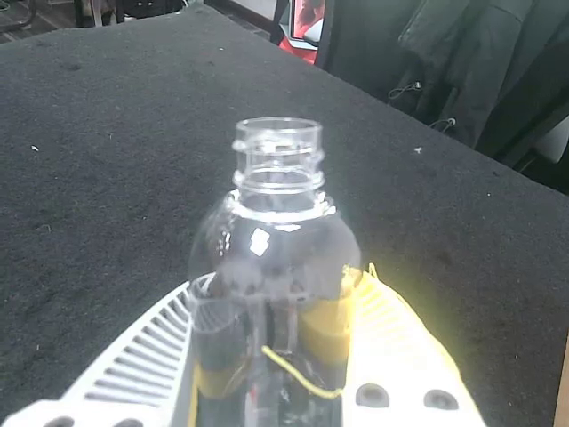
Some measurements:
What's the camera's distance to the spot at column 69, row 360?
0.193 m
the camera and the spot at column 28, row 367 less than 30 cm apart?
Yes
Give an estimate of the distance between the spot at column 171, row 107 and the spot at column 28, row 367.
0.239 m
